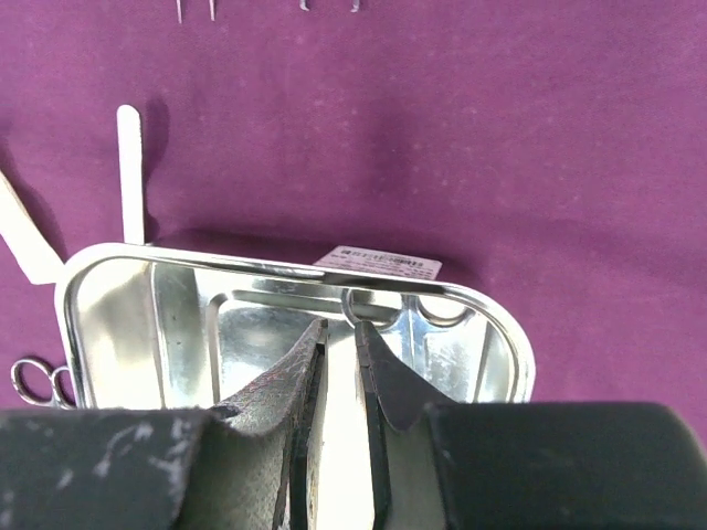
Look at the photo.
depth of the spot at x=556, y=331
Tell me briefly. Answer: About 6.6 inches.
So how far away from us is the spot at x=580, y=272 in this picture? Answer in a sentence. Answer: I'd estimate 6.2 inches.
Give the depth of the spot at x=266, y=198 relative to the camera. Answer in a sentence. Answer: The depth is 6.6 inches.
At what distance from the camera does the spot at x=495, y=189 appear? Answer in a sentence. Answer: I'd estimate 6.0 inches.
Quick one: depth of the spot at x=497, y=188? Tell me briefly. Answer: About 6.0 inches.
What's the depth of the spot at x=704, y=293 in this frame? Answer in a sentence. Answer: I'd say 6.0 inches.
depth of the spot at x=634, y=428
Tell me briefly. Answer: Maybe 1.3 inches.
